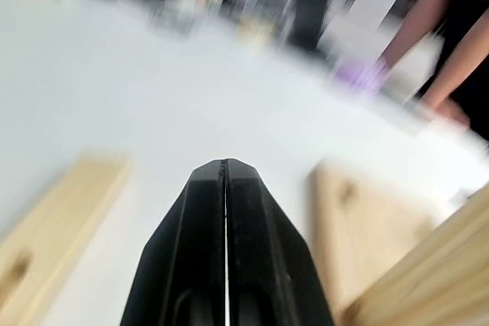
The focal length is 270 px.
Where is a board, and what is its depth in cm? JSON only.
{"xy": [2, 303], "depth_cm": 12.0}
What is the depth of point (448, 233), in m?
0.126
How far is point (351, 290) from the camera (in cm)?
18.9
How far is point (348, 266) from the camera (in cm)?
20.6
